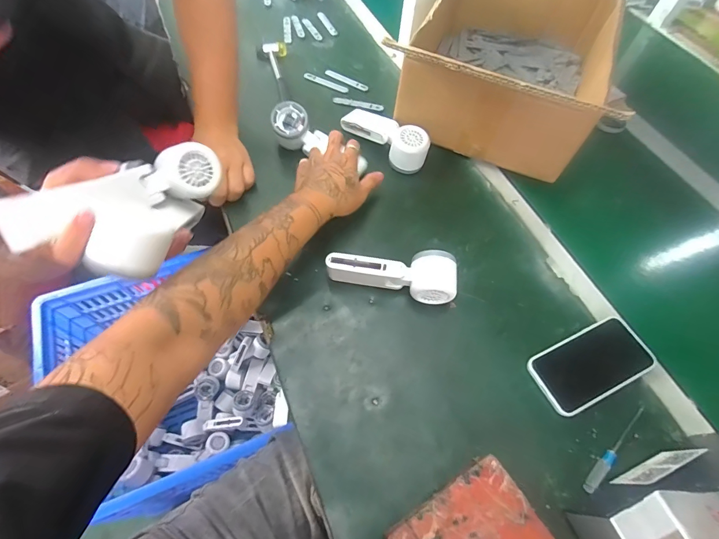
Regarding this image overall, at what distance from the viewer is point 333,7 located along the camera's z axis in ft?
2.83

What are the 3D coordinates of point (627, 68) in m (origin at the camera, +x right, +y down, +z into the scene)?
(0.734, -0.549, 1.015)

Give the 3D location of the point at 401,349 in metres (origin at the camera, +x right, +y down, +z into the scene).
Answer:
(0.053, 0.099, 0.463)

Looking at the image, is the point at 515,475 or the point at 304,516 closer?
the point at 515,475

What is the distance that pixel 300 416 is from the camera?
1.356ft

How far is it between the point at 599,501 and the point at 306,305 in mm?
383

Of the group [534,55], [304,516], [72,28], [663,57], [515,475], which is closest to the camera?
[515,475]

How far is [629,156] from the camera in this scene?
2.370 ft

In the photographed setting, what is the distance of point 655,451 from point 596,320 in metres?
0.15

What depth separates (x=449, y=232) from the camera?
0.55 m

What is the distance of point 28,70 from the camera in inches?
21.36

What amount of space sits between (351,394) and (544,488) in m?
0.23

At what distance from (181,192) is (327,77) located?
18.38 inches

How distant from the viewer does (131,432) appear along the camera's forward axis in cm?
24.3

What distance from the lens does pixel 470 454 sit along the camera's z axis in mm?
401

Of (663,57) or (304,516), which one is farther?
(663,57)

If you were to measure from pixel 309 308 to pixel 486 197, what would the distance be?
31.7cm

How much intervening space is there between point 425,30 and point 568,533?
847mm

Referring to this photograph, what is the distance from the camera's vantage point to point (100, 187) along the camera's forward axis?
0.32 meters

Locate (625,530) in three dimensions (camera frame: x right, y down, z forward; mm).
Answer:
(223, 219, 311)

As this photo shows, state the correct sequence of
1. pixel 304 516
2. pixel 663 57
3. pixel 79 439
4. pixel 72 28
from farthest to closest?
pixel 663 57 > pixel 72 28 > pixel 304 516 > pixel 79 439

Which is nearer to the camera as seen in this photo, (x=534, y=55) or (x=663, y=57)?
(x=534, y=55)

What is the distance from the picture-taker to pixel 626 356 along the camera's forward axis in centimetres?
45.3
